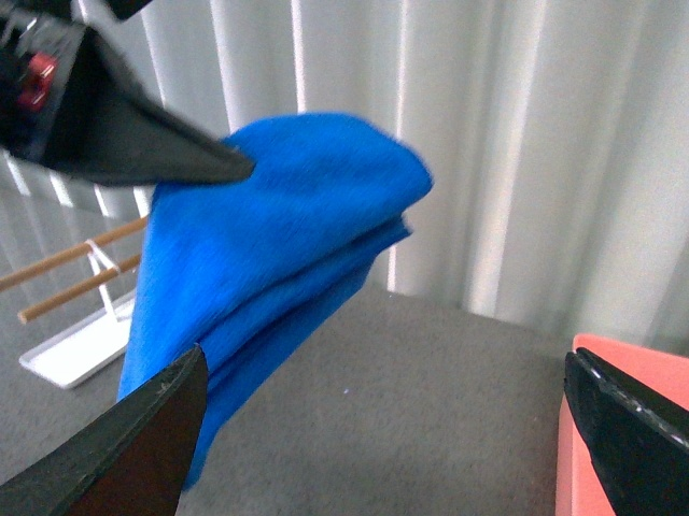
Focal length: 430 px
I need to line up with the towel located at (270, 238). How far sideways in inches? Left 1.5 inches.
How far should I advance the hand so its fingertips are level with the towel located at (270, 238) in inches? About 3.3 inches.
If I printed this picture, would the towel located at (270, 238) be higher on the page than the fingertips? Yes.
